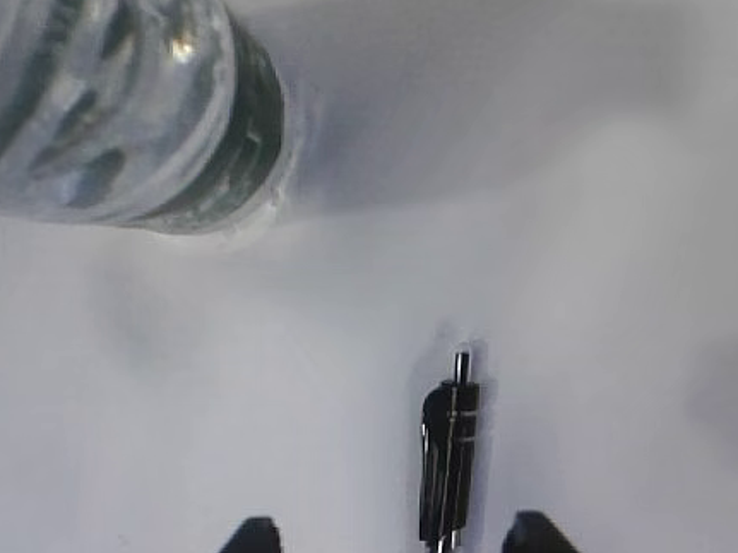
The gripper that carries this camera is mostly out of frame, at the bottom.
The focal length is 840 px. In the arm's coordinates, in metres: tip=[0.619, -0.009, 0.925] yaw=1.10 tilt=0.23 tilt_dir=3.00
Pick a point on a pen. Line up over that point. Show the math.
Pen: pixel (451, 404)
Going straight down, the gripper lands at: (412, 356)
Gap right in the picture ≈ 0.010 m
Gap up in the picture ≈ -0.012 m
Picture right, in the arm's axes = (cos(yaw), sin(yaw)) = (cos(1.10), sin(1.10)) = (0.454, 0.891)
Picture up, in the arm's axes = (-sin(yaw), cos(yaw)) = (-0.891, 0.454)
Move = gap right × picture right + gap up × picture up = 0.010 × (0.454, 0.891) + (-0.012) × (-0.891, 0.454) = (0.015, 0.003) m
New position = tip + move = (0.619, -0.009) + (0.015, 0.003) = (0.634, -0.006) m
Distance to move = √(0.015² + 0.003²) = 0.015 m
Already lined up (within 0.02 m)? 0.015 < 0.02, so yes
